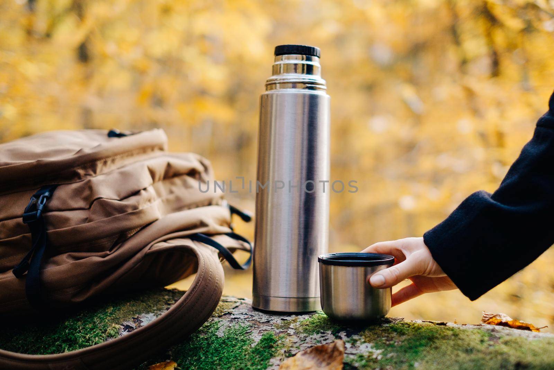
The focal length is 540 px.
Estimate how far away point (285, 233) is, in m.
0.591
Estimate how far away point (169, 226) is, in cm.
62.6
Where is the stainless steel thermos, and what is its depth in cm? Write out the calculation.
Position in the image: (292, 182)
Edges: (286, 311), (299, 45)
Apparent span = sqrt((299 - 286)^2 + (311 - 45)^2) = 266 px
Actual span ≈ 29.4 cm
Depth = focal length * actual span / apparent span = 540 * 29.4 / 266 = 59.7 cm
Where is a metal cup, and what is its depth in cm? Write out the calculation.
Position in the image: (353, 285)
Edges: (324, 255), (381, 317)
Apparent span = sqrt((381 - 324)^2 + (317 - 255)^2) = 84 px
Actual span ≈ 8.2 cm
Depth = focal length * actual span / apparent span = 540 * 8.2 / 84 = 52.7 cm
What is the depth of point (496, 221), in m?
0.485
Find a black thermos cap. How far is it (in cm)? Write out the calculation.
Position in the image: (297, 50)
Edges: (275, 49), (320, 51)
Apparent span = sqrt((320 - 275)^2 + (51 - 49)^2) = 45 px
Actual span ≈ 5.0 cm
Depth = focal length * actual span / apparent span = 540 * 5.0 / 45 = 60.0 cm
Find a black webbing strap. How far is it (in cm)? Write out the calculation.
Position in the image: (36, 246)
Edges: (30, 303), (40, 188)
Apparent span = sqrt((40 - 30)^2 + (303 - 188)^2) = 115 px
Actual span ≈ 12.3 cm
Depth = focal length * actual span / apparent span = 540 * 12.3 / 115 = 57.8 cm
